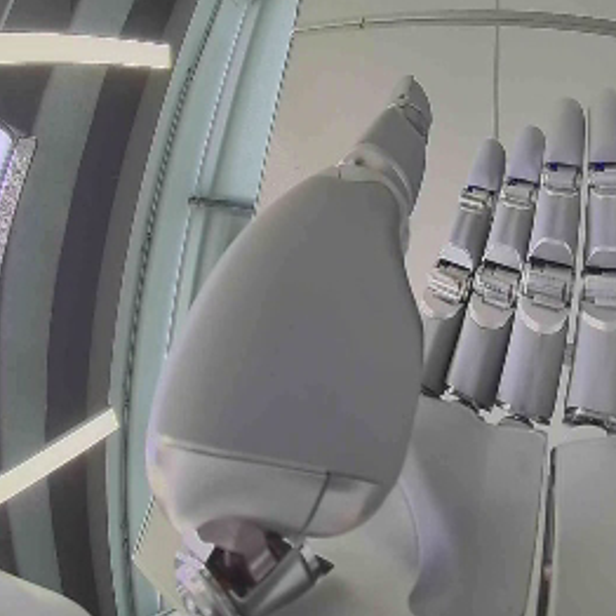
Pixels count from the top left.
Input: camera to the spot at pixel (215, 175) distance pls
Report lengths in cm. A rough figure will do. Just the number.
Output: 208
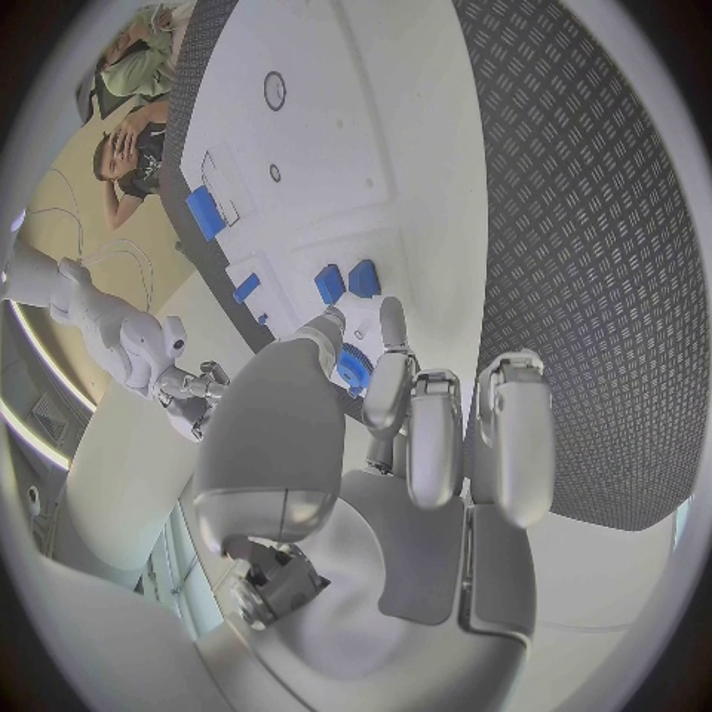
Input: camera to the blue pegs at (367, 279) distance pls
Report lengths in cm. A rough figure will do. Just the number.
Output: 13
